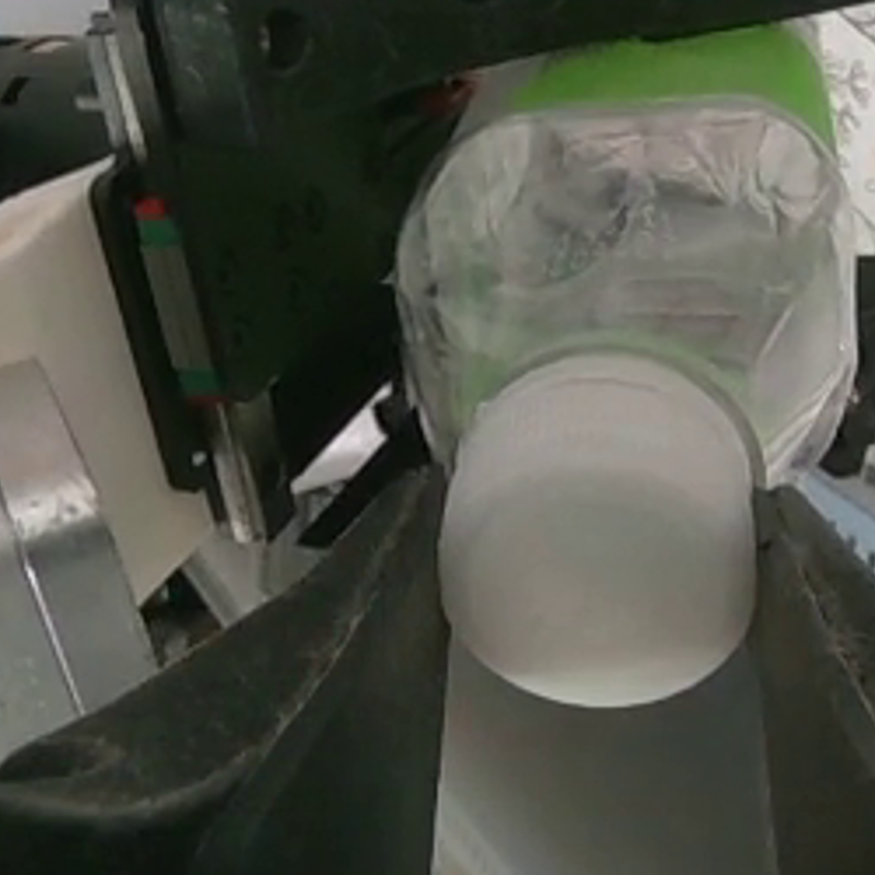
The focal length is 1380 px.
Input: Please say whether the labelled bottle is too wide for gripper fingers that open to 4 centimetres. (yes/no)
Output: yes
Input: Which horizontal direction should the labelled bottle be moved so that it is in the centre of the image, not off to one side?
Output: left
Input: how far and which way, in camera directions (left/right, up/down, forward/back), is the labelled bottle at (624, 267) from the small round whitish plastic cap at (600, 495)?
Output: 0.3 centimetres right, then 2.4 centimetres up, then 3.4 centimetres forward
